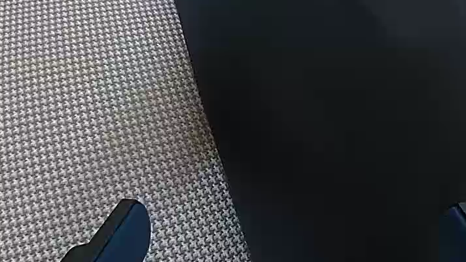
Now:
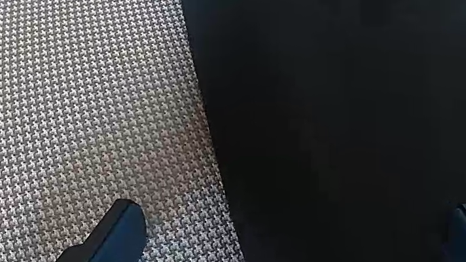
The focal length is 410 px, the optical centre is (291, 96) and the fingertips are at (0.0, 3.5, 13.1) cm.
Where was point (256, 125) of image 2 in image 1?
[255, 139]
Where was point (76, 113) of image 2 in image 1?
[80, 121]
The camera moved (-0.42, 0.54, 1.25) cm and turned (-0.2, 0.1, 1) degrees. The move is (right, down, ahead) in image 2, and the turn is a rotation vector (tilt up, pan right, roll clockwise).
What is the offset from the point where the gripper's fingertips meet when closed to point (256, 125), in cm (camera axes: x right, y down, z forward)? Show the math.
Match in image 1: (255, 139)
Lens distortion: small
With the camera's turn undone = (255, 139) rotated by (0.2, -0.1, -1) degrees = (255, 138)
Parallax in y = 138 - 125 = 13 px
Pixels from centre = 138 - 96 = 42 px
Depth = (focal length × move down - pixels from centre × move ahead) / parallax = (410 × 0.54 - 42 × 1.25) / 13 = (221.4 - 52.5) / 13 = 168.9 / 13 = 13.0 cm
Right of the camera = (x - centre x) × depth / focal length = (256 - 291) × 13.0 / 410 = -1.1 cm
Down from the camera = (y - centre y) × depth / focal length = (125 - 96) × 13.0 / 410 = 0.9 cm
Offset = (right, down, depth) - fingertips = (-1.1, 0.9, 13.0) - (0.0, 3.5, 13.1) = (-1.1, -2.6, -0.1) cm
Between the fingers? no
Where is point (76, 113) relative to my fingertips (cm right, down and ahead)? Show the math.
Match in image 1: (80, 121)
Lens distortion: too large to triangulate
Depth ≈ 13.5 cm
Right of the camera ≈ -7.9 cm
Down from the camera ≈ 0.6 cm
Offset = (right, down, depth) - fingertips = (-7.9, 0.6, 13.5) - (0.0, 3.5, 13.1) = (-7.9, -2.9, 0.4) cm
Between the fingers? no
